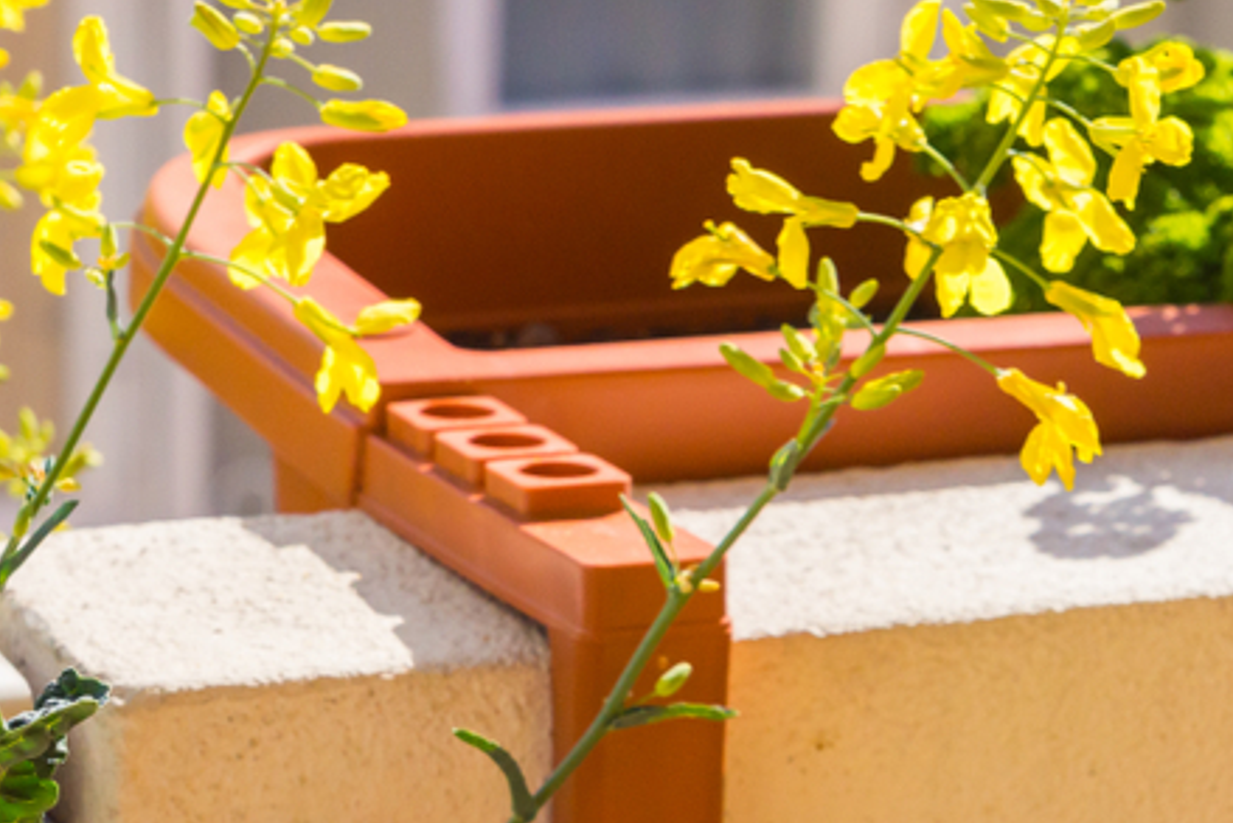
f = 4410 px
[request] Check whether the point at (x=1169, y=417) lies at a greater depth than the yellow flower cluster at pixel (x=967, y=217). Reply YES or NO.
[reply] YES
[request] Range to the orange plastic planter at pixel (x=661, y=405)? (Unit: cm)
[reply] 127.7
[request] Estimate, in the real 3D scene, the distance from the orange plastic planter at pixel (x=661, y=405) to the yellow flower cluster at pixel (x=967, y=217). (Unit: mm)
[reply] 285
